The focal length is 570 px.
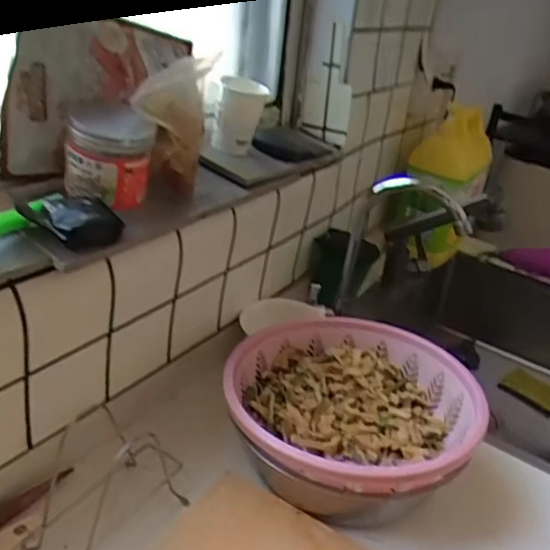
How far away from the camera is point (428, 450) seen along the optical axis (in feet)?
2.08

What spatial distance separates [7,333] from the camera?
577 millimetres

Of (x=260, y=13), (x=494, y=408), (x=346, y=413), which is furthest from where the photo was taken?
(x=494, y=408)

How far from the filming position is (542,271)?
48.56 inches

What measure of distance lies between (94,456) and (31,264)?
0.24 metres

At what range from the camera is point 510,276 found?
1.19m

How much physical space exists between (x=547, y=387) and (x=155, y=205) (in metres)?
0.91

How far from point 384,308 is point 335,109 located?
1.622 feet

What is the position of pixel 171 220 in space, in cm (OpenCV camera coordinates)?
(-11.3, -5.9, 62.2)

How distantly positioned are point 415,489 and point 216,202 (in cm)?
37.6

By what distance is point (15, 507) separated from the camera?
1.826ft

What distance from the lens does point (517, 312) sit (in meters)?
1.18

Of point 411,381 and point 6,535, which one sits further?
point 411,381

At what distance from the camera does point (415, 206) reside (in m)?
1.10

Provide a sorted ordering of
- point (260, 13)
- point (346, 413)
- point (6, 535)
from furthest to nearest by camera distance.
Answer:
point (260, 13) → point (346, 413) → point (6, 535)

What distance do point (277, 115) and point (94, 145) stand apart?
438 mm

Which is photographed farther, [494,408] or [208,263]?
[494,408]

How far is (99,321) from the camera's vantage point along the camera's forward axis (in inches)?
23.33

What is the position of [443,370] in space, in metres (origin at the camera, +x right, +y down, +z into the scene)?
(0.206, 0.118, 0.704)

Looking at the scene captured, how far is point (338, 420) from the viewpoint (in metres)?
0.68

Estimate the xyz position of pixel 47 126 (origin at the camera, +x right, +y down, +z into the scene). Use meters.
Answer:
(-0.225, -0.147, 0.568)

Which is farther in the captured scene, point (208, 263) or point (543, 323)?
point (543, 323)

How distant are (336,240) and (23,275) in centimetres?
57.2
